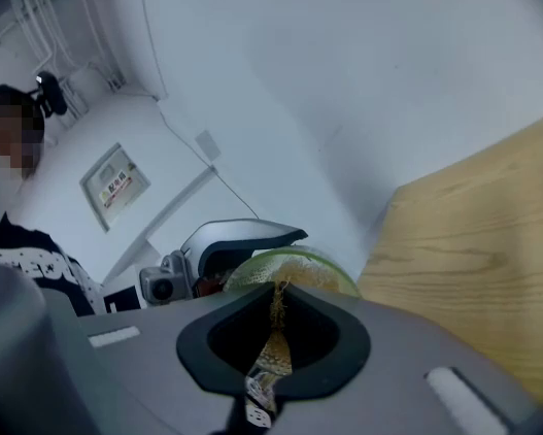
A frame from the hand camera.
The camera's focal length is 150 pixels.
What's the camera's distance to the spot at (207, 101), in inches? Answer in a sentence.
The camera is separated from the spot at (207, 101) by 25.9 in.
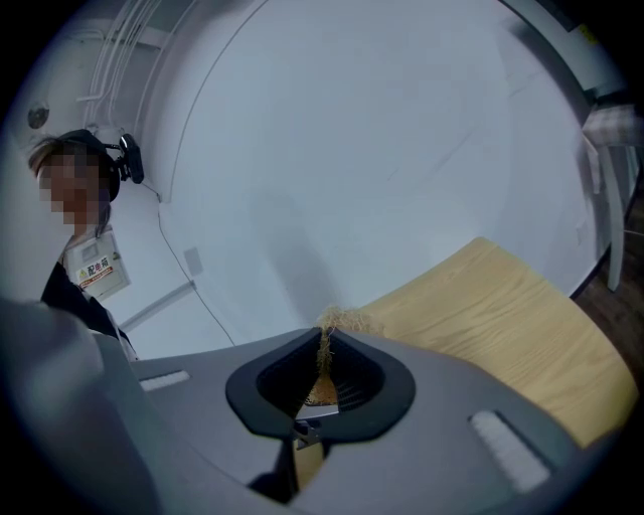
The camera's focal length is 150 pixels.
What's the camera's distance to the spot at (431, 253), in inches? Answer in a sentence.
The camera is separated from the spot at (431, 253) by 16.4 in.
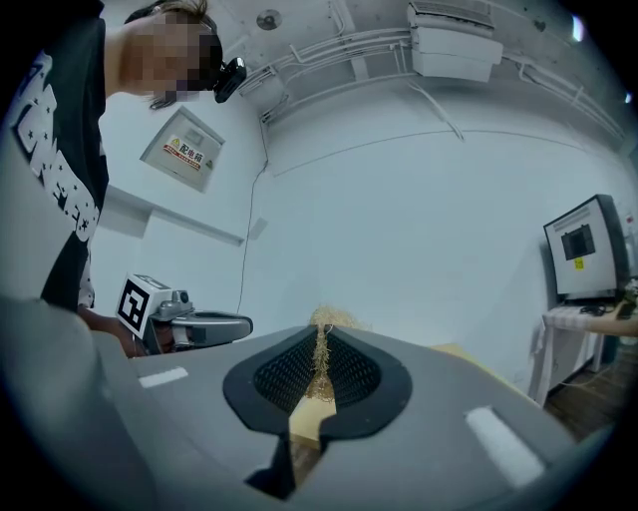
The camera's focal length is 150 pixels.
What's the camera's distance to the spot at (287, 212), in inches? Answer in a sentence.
The camera is separated from the spot at (287, 212) by 46.7 in.
